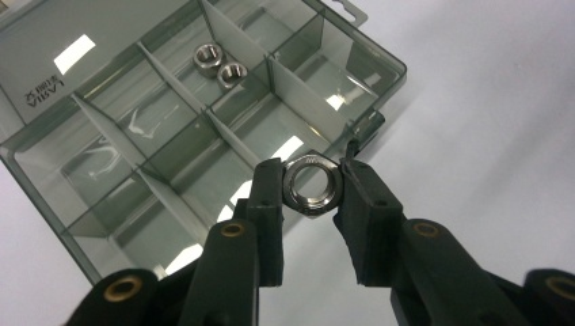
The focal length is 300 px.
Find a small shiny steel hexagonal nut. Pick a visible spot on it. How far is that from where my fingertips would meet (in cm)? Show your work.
Where the fingertips would meet: pixel (312, 182), depth ≈ 11.4 cm
Small shiny steel hexagonal nut: pixel (208, 55), depth ≈ 21.0 cm
Forward = object depth - fingertip depth = 21.0 - 11.4 = 9.6 cm
Right of the fingertips ≈ -6.6 cm
Down from the fingertips ≈ -8.5 cm
Distance = sqrt(forward^2 + right^2 + down^2) = sqrt(9.6^2 + (-6.6)^2 + (-8.5)^2) = 14.4 cm
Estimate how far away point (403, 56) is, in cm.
21.4
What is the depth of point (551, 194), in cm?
18.3
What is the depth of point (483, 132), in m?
0.196
